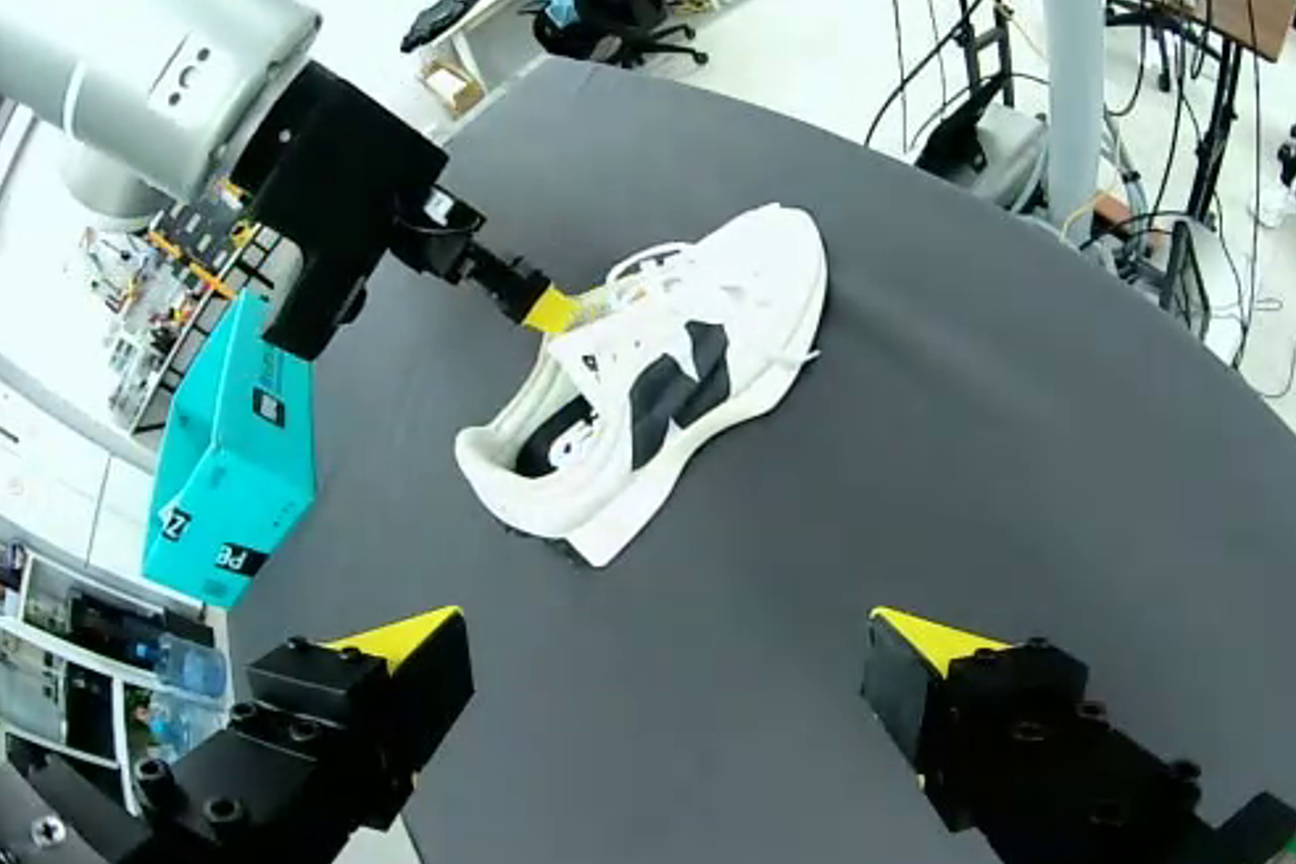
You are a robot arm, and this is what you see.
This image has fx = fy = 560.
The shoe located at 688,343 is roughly 0.12 m across.
